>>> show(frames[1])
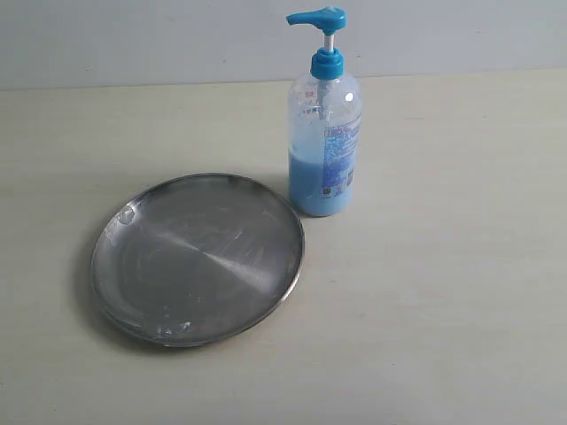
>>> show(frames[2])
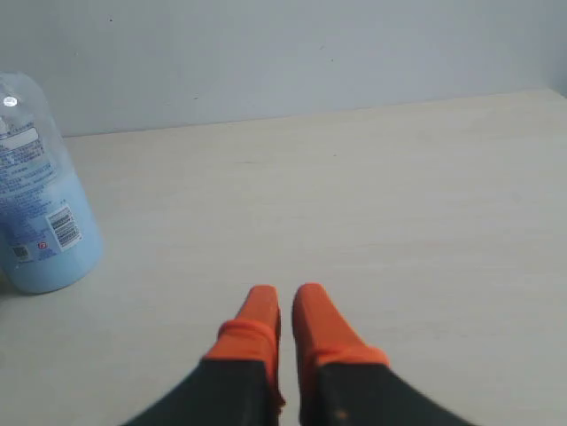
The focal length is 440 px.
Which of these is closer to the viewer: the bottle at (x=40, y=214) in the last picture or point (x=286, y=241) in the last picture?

the bottle at (x=40, y=214) in the last picture

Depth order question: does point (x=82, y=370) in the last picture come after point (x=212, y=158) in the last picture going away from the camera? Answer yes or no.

no

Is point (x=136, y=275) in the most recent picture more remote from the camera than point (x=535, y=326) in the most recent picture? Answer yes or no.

yes

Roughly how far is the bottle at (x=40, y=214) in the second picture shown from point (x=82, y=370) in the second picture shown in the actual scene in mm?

129 mm

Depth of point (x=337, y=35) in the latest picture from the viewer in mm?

622 mm

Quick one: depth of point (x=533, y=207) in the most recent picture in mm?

436 mm

